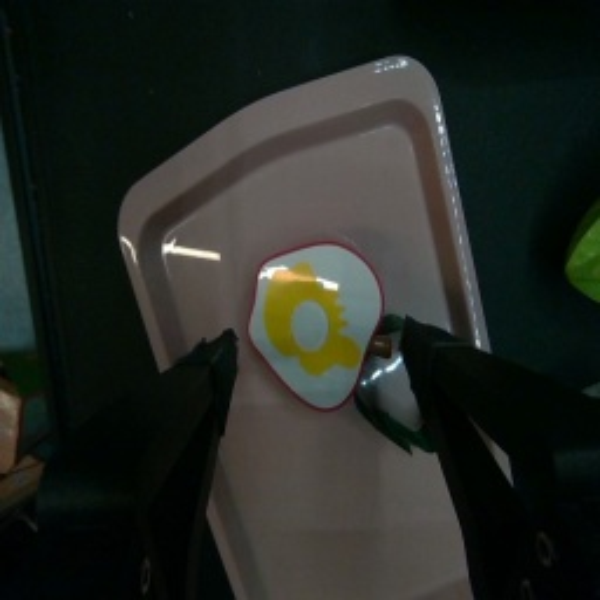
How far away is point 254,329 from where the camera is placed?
177 mm

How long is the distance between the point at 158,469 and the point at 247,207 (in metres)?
0.119

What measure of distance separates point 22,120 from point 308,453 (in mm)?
193

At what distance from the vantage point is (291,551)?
0.204 meters

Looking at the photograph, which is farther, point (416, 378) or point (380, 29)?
point (380, 29)

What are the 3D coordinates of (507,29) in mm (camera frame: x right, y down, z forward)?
(96, -94, 170)

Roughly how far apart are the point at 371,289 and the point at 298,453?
8.1cm

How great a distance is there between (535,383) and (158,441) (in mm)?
90

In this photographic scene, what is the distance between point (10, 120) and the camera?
0.180m

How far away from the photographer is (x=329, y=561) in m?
0.203

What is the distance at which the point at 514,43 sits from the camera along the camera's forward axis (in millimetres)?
171

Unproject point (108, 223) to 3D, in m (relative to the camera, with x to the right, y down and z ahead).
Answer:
(-0.098, -0.028, 0.186)

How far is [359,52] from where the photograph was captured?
174mm

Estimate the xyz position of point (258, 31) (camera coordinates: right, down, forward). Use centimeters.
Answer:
(-2.0, -9.5, 17.4)

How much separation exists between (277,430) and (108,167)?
13.2 cm

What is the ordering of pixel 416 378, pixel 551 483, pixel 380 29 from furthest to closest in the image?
pixel 380 29 > pixel 416 378 > pixel 551 483

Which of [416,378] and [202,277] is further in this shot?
[202,277]

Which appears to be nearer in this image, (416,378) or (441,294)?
(416,378)

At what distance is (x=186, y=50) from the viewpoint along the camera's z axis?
17.6 cm

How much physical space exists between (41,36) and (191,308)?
122 mm

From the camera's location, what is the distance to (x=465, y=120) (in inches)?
6.90

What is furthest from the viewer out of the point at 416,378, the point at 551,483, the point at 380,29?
the point at 380,29

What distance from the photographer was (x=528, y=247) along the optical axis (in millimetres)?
181
